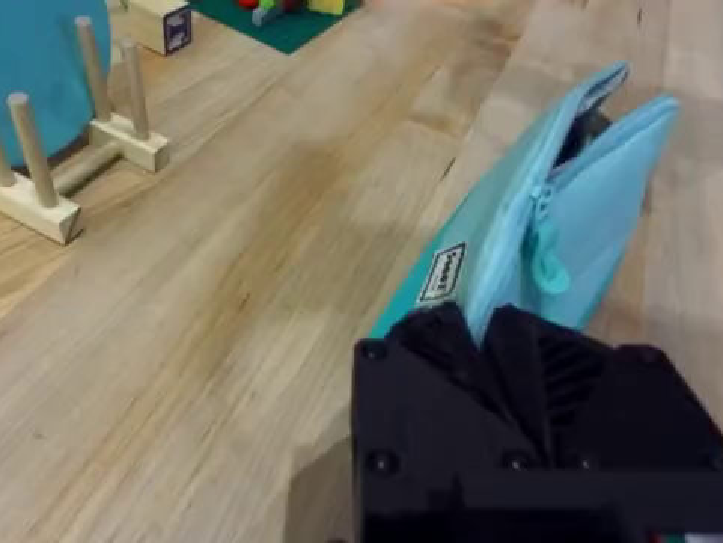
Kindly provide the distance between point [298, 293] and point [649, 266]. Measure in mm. 222 mm
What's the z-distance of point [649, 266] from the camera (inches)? 13.6 in
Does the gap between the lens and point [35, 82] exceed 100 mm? yes
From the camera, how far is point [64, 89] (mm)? 278 mm
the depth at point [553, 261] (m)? 0.223 m
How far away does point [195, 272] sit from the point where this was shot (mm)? 268 mm
